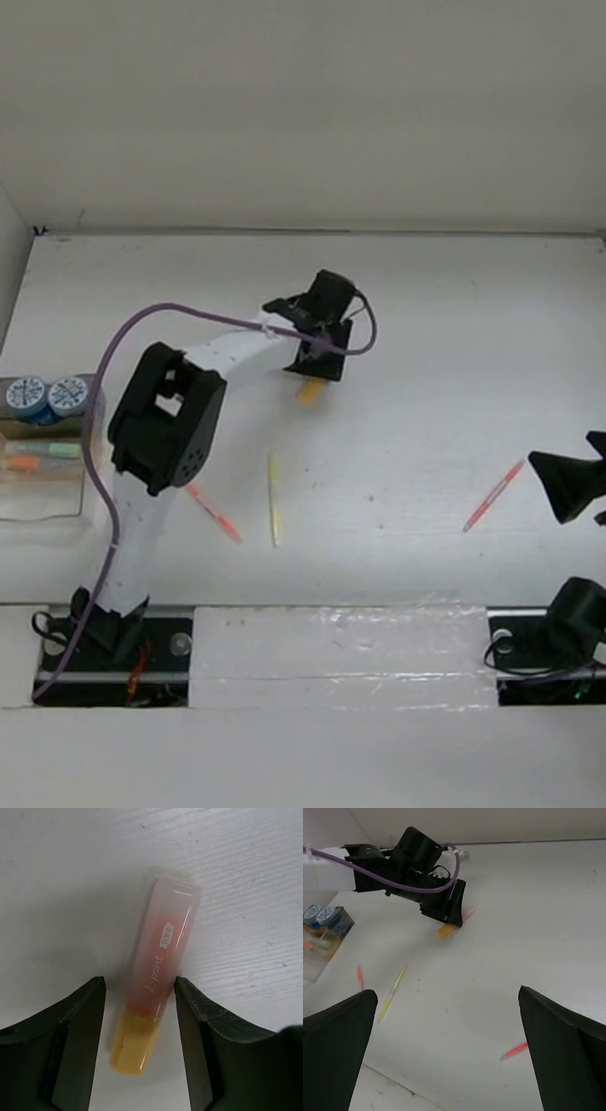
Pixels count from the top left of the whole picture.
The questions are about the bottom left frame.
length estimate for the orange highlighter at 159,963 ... 11.7 centimeters
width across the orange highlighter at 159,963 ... 2.4 centimeters
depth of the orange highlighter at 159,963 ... 14.1 centimeters
